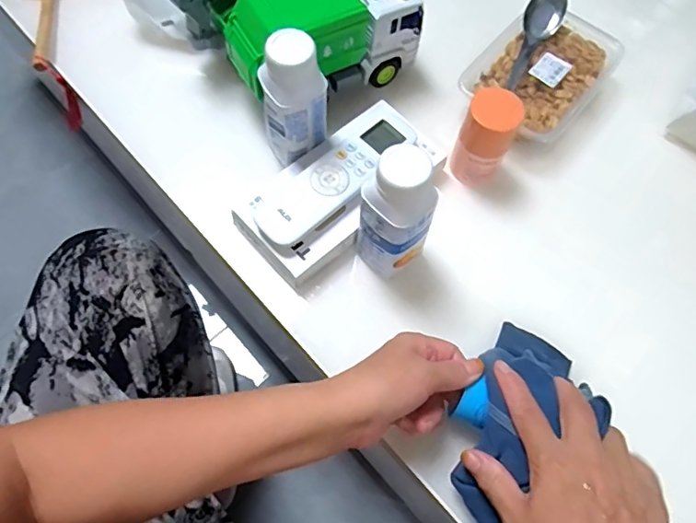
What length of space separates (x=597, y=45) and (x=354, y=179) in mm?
318

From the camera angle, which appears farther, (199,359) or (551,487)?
(199,359)

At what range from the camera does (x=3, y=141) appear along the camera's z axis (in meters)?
1.004

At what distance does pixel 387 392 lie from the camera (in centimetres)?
33.5

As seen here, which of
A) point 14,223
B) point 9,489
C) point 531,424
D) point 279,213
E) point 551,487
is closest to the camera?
point 9,489

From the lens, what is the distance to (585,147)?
55.0 centimetres

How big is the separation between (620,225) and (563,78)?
16.2cm

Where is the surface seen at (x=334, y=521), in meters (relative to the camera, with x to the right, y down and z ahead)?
(-0.020, 0.381, 0.751)

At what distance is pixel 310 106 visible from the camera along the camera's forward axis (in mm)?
434

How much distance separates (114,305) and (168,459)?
0.595ft

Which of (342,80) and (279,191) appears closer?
(279,191)

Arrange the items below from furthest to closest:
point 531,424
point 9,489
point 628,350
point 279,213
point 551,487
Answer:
point 628,350 > point 279,213 > point 531,424 > point 551,487 > point 9,489

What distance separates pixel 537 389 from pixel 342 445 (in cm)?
14.9

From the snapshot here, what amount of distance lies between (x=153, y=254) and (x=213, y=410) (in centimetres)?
21.8

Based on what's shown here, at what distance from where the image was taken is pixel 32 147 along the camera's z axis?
98.7 cm

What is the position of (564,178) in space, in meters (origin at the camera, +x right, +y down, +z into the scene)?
(0.230, -0.088, 0.545)

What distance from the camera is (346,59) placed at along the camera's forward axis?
1.630 feet

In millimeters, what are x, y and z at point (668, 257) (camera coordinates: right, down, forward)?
(319, -4, 510)

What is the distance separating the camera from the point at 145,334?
454mm

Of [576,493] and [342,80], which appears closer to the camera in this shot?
[576,493]

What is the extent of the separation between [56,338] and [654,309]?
1.796 ft

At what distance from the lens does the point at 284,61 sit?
396mm

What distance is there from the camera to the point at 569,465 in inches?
12.42
